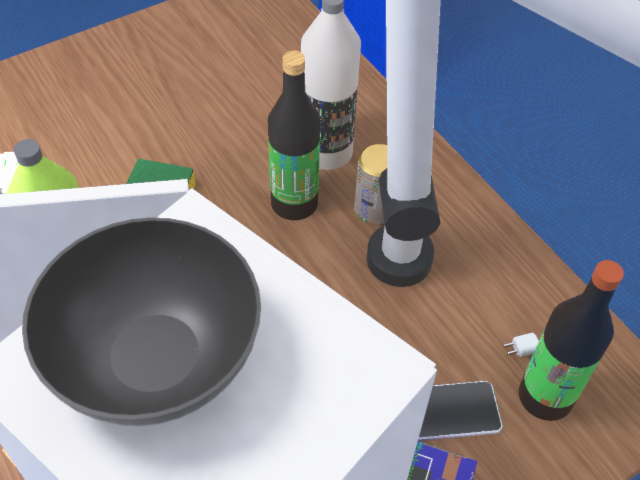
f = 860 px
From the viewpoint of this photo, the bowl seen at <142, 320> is 658 mm away.
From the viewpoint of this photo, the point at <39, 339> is 599 mm away.
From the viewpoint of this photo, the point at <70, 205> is 737 mm away.
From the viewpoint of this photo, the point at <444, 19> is 2612 mm away.
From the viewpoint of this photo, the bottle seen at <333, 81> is 1265 mm away.
